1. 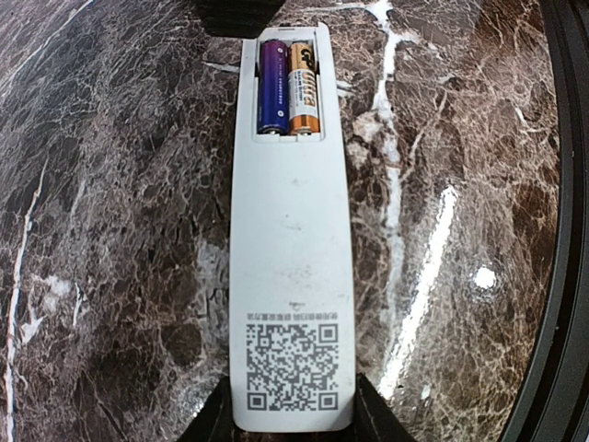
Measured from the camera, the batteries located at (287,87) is 4.2 in away.
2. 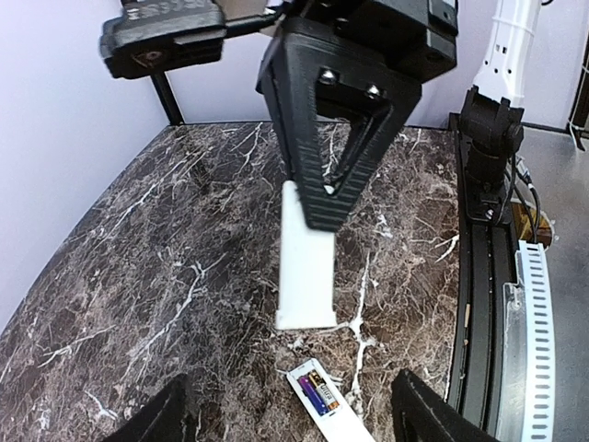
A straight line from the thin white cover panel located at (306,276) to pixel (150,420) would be 3.3 in long.
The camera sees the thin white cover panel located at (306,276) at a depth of 5.1 in.
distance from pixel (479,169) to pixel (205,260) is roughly 16.5 in
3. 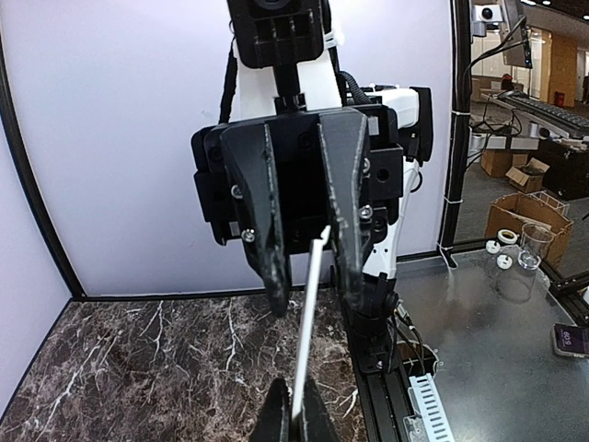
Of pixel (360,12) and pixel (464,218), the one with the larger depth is pixel (464,218).
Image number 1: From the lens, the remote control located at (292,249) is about 3.5 in away.
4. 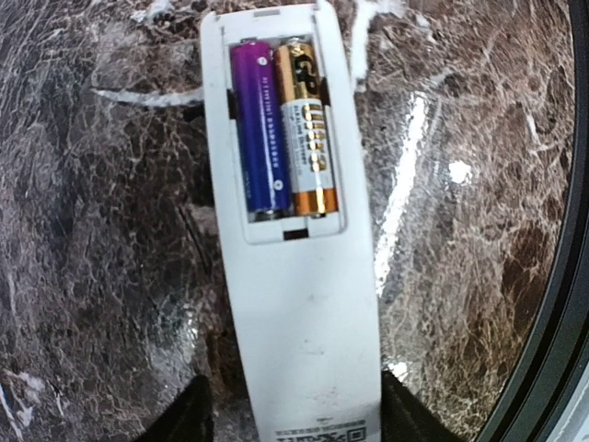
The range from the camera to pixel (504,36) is 3.4 in.
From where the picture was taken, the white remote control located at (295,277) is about 2.9 in away.
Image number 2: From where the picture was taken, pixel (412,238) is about 15.5 in away.
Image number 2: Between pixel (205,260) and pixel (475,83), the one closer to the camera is pixel (475,83).
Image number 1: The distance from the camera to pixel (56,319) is 4.3 in.
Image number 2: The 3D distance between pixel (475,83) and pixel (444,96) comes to 10.5 in.
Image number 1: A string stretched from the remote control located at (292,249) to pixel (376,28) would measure 5.0 in.
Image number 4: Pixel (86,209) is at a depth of 3.6 in.
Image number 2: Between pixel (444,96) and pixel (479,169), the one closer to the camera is pixel (479,169).
